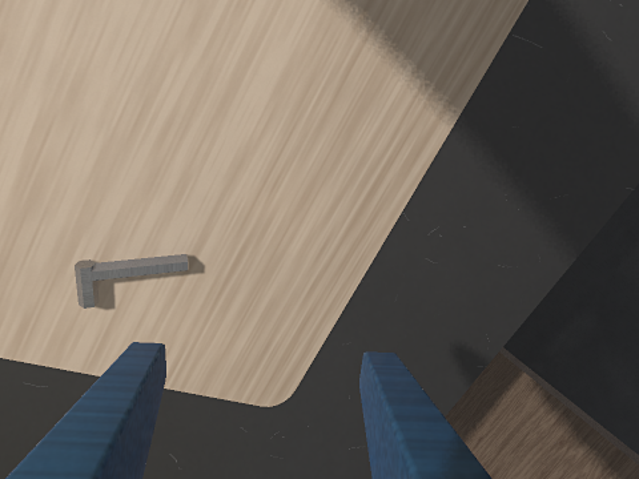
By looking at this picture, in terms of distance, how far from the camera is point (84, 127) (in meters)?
0.22

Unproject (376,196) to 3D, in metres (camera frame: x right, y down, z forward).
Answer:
(0.033, -0.026, 0.308)

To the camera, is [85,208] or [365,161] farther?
[365,161]

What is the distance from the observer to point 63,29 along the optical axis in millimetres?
204

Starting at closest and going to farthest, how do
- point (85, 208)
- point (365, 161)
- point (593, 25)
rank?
point (85, 208)
point (365, 161)
point (593, 25)

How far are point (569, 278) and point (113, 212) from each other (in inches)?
77.72

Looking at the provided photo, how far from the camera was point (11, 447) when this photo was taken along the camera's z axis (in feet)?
0.89

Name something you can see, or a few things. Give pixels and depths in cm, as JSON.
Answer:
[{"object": "hex key", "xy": [120, 270], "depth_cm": 24.8}]

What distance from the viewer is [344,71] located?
26.6cm

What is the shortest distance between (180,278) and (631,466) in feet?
4.32

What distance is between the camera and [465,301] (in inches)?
15.06

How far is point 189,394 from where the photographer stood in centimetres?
30.9

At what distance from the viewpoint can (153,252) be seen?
260 mm

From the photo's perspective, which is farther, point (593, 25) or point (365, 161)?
point (593, 25)

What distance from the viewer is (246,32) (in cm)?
23.7

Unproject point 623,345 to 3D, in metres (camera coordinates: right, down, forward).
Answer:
(1.302, 0.455, 2.301)

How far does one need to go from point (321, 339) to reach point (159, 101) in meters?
0.18

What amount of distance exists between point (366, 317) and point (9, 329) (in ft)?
0.70
